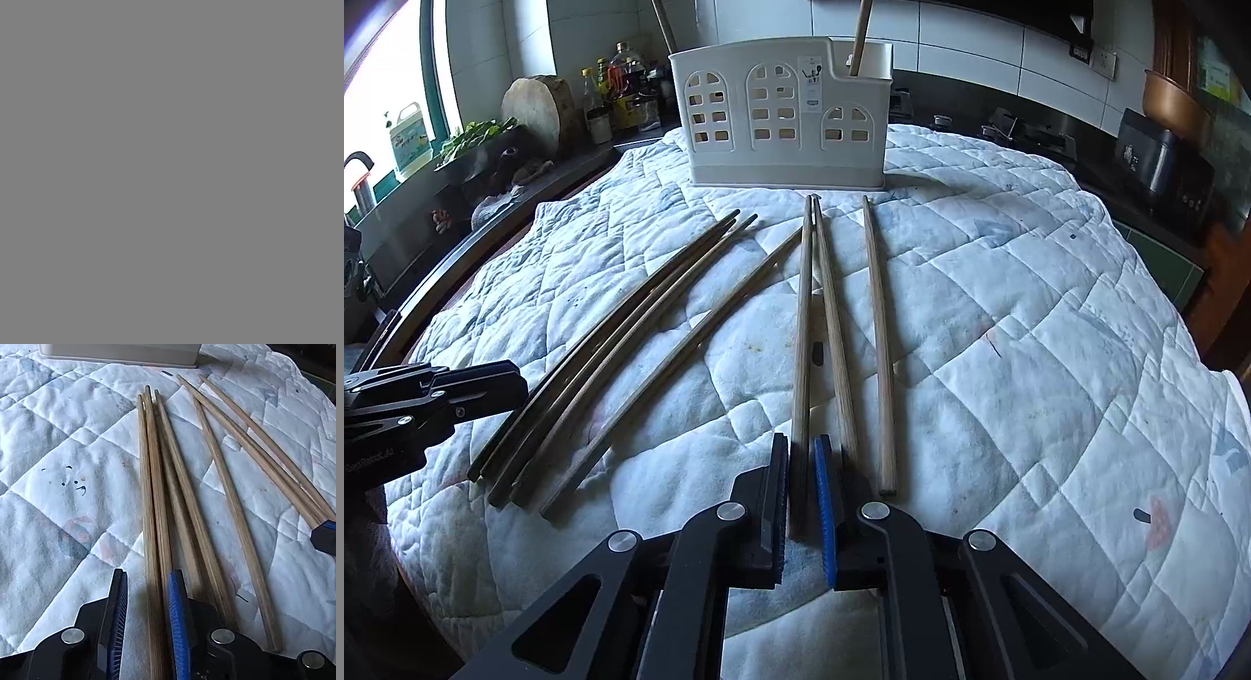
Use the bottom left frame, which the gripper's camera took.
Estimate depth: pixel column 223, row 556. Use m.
about 0.167 metres
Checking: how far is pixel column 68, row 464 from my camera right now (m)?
about 0.175 metres
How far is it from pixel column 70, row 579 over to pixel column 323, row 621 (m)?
about 0.149 metres
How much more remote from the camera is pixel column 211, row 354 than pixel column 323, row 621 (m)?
about 0.249 metres
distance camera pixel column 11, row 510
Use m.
about 0.142 metres
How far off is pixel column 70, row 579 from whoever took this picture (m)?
about 0.132 metres
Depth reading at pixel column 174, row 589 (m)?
about 0.108 metres
